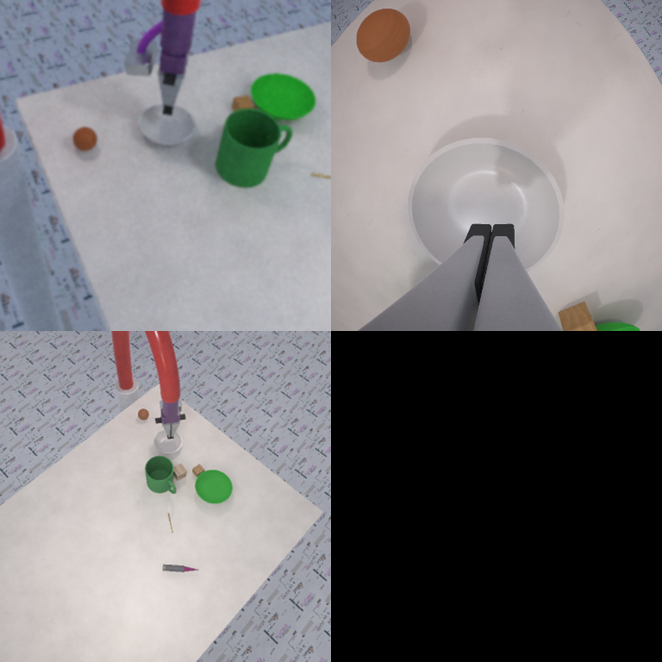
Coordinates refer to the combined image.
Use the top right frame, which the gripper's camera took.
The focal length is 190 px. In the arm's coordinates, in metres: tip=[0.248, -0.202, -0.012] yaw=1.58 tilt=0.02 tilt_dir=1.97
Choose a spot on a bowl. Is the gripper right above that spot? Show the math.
Bowl: at (485, 197)
Going straight down, the gripper lands at: (497, 208)
Error right in the picture: about -0.008 m
Error up in the picture: about 0.008 m
Picture right, in the arm's axes = (cos(yaw), sin(yaw)) = (cos(1.58), sin(1.58)) = (-0.009, 1.000)
Picture up, in the arm's axes = (-sin(yaw), cos(yaw)) = (-1.000, -0.009)
Move = error right * picture right + error up * picture up = -0.008 * (-0.009, 1.000) + 0.008 * (-1.000, -0.009) = (-0.008, -0.008) m
Target = tip + move = (0.248, -0.202) + (-0.008, -0.008) = (0.240, -0.210) m
Distance to move = sqrt((-0.008)^2 + (-0.008)^2) = 0.011 m
Lined up (within 0.02 m)? 0.011 < 0.02, so yes
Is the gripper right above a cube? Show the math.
Cube: at (577, 318)
Going straight down, the gripper lands at: (497, 208)
Error right in the picture: about 0.068 m
Error up in the picture: about -0.115 m
Picture right, in the arm's axes = (cos(yaw), sin(yaw)) = (cos(1.58), sin(1.58)) = (-0.009, 1.000)
Picture up, in the arm's axes = (-sin(yaw), cos(yaw)) = (-1.000, -0.009)
Move = error right * picture right + error up * picture up = 0.068 * (-0.009, 1.000) + (-0.115) * (-1.000, -0.009) = (0.114, 0.069) m
Target = tip + move = (0.248, -0.202) + (0.114, 0.069) = (0.362, -0.133) m
Distance to move = sqrt(0.114^2 + 0.069^2) = 0.133 m
Lined up (within 0.02 m)? 0.133 >= 0.02, so no
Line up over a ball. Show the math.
Ball: at (383, 35)
Going straight down, the gripper lands at: (497, 208)
Error right in the picture: about -0.065 m
Error up in the picture: about 0.114 m
Picture right, in the arm's axes = (cos(yaw), sin(yaw)) = (cos(1.58), sin(1.58)) = (-0.009, 1.000)
Picture up, in the arm's axes = (-sin(yaw), cos(yaw)) = (-1.000, -0.009)
Move = error right * picture right + error up * picture up = -0.065 * (-0.009, 1.000) + 0.114 * (-1.000, -0.009) = (-0.113, -0.066) m
Target = tip + move = (0.248, -0.202) + (-0.113, -0.066) = (0.135, -0.268) m
Distance to move = sqrt((-0.113)^2 + (-0.066)^2) = 0.131 m
Already lined up (within 0.02 m)? 0.131 >= 0.02, so no
